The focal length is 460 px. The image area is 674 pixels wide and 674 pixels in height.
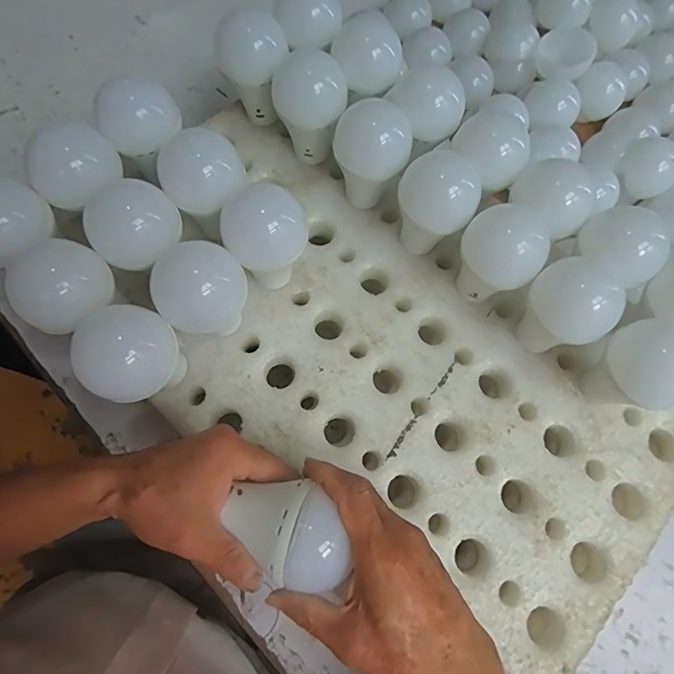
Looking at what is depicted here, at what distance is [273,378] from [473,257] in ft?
0.64

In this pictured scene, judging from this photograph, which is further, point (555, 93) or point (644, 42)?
point (644, 42)

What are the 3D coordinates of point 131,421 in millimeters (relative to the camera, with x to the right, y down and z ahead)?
(-192, 80, 437)

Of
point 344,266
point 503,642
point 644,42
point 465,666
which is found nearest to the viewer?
point 465,666

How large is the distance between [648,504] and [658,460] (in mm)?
38

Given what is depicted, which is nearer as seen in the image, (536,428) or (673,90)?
(536,428)

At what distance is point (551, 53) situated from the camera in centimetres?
57.5

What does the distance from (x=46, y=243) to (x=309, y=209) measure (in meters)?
0.22

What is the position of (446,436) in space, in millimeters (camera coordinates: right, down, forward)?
(99, 90, 416)

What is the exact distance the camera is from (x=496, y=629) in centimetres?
34.1

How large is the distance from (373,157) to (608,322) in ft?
0.74

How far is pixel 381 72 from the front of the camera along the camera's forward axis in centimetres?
41.8

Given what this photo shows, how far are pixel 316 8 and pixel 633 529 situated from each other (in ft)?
1.73

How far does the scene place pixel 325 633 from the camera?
10.59 inches

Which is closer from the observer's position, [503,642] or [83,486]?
[83,486]

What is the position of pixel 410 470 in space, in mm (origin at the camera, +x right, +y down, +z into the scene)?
(59, 107, 373)

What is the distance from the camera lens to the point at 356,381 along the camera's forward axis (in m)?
0.39

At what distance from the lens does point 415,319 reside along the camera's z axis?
415 millimetres

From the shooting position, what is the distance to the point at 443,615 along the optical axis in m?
0.26

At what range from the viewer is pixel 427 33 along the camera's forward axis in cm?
59.2

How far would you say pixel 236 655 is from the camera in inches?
14.11

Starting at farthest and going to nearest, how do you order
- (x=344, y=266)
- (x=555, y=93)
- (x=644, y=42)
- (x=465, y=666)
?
(x=644, y=42) > (x=555, y=93) > (x=344, y=266) > (x=465, y=666)

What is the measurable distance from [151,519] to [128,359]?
0.338ft
